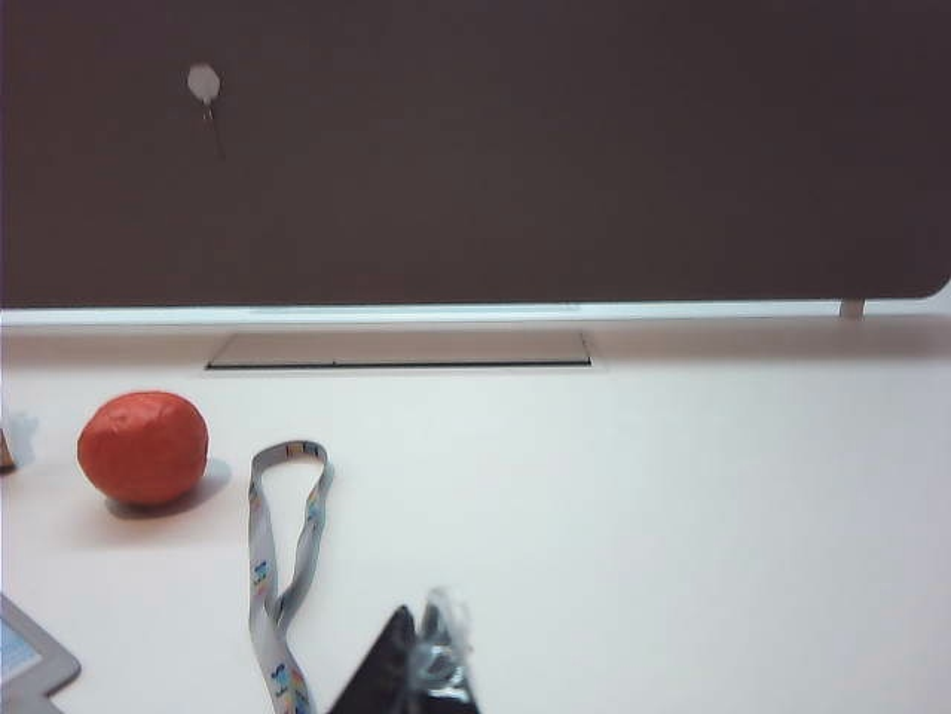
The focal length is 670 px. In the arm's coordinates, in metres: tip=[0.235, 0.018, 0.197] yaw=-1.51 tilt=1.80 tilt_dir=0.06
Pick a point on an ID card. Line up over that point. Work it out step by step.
ID card: pixel (28, 653)
Going straight down, the gripper lands: below the image
Gap right in the image ≈ -0.213 m
Gap up in the image ≈ 0.173 m
Image right, in the arm's axes = (cos(yaw), sin(yaw)) = (cos(-1.51), sin(-1.51)) = (0.061, -0.998)
Image up, in the arm's axes = (-sin(yaw), cos(yaw)) = (0.998, 0.061)
Move = gap right * image right + gap up * image up = -0.213 * (0.061, -0.998) + 0.173 * (0.998, 0.061) = (0.160, 0.223) m
Goal = tip + move = (0.235, 0.018) + (0.160, 0.223) = (0.395, 0.241) m
Distance to move = sqrt(0.160^2 + 0.223^2) = 0.274 m
Lined up already (within 0.02 m)? 0.274 >= 0.02, so no
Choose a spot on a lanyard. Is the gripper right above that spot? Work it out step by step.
Lanyard: pixel (283, 549)
Going straight down, the gripper lands: below the image
Gap right in the image ≈ -0.116 m
Gap up in the image ≈ 0.253 m
Image right, in the arm's axes = (cos(yaw), sin(yaw)) = (cos(-1.51), sin(-1.51)) = (0.061, -0.998)
Image up, in the arm's axes = (-sin(yaw), cos(yaw)) = (0.998, 0.061)
Move = gap right * image right + gap up * image up = -0.116 * (0.061, -0.998) + 0.253 * (0.998, 0.061) = (0.245, 0.131) m
Goal = tip + move = (0.235, 0.018) + (0.245, 0.131) = (0.480, 0.149) m
Distance to move = sqrt(0.245^2 + 0.131^2) = 0.278 m
Lined up (within 0.02 m)? 0.278 >= 0.02, so no
